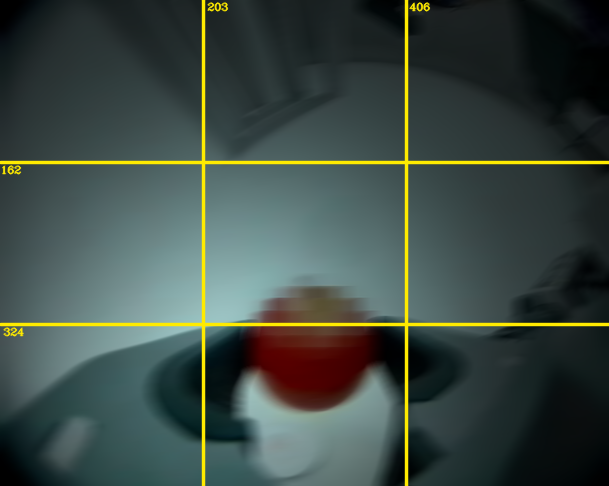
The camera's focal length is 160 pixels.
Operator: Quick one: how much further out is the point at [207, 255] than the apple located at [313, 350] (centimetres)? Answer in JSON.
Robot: {"value_cm": 54.3}
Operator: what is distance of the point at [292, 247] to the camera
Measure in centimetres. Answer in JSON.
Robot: {"value_cm": 56.6}
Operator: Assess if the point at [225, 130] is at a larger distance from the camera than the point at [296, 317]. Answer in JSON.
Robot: {"value": true}
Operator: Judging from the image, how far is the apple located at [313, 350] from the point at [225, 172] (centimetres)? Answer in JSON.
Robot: {"value_cm": 80.5}
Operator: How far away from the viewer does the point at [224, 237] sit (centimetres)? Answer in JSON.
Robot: {"value_cm": 62.6}
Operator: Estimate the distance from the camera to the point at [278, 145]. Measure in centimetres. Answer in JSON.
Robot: {"value_cm": 68.6}
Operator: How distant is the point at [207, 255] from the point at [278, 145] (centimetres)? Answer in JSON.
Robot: {"value_cm": 57.3}
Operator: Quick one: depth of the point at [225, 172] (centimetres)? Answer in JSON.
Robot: {"value_cm": 67.5}
